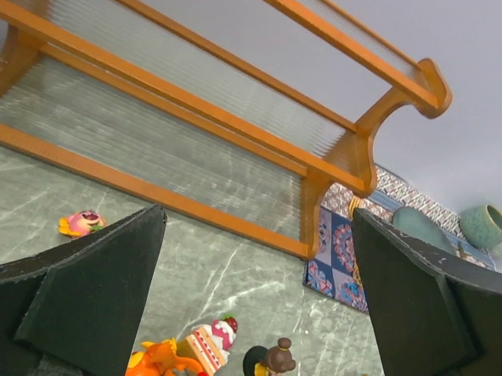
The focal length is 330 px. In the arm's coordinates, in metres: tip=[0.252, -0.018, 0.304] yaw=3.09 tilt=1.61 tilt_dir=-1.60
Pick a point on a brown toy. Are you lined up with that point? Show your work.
Brown toy: pixel (274, 361)
Spot straight below the gripper: (113, 356)
Offset right in the picture ≈ 0.162 m
Offset up in the picture ≈ 0.007 m
Picture right, in the arm's axes = (cos(yaw), sin(yaw)) = (cos(3.09), sin(3.09)) = (-0.999, 0.052)
Picture up, in the arm's axes = (-sin(yaw), cos(yaw)) = (-0.052, -0.999)
Move = offset right * picture right + offset up * picture up = 0.162 * (-0.999, 0.052) + 0.007 * (-0.052, -0.999) = (-0.162, 0.001) m
New position = tip + move = (0.252, -0.018) + (-0.162, 0.001) = (0.090, -0.017) m
Length of the move = sqrt((-0.162)^2 + 0.001^2) = 0.162 m
Lined up (within 0.02 m)? 0.162 >= 0.02, so no
